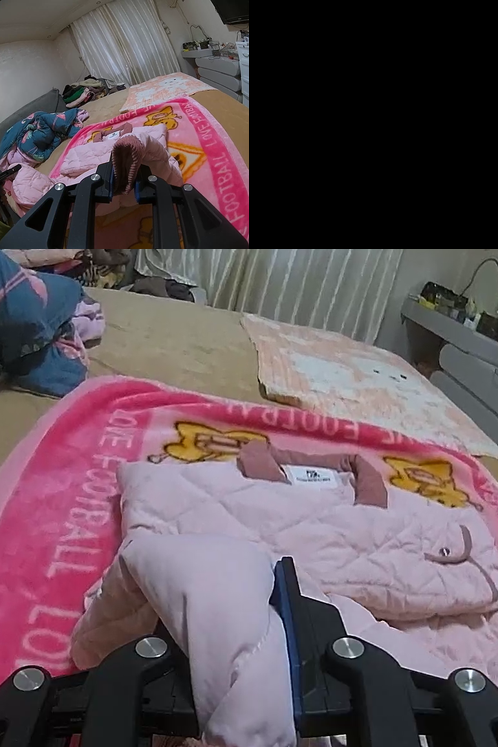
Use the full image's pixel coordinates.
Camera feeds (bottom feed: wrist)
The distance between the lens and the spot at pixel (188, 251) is 2.3 m.
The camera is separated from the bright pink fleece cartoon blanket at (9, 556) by 0.4 m.
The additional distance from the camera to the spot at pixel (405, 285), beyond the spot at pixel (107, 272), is 0.6 m.
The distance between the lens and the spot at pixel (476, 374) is 1.9 m.
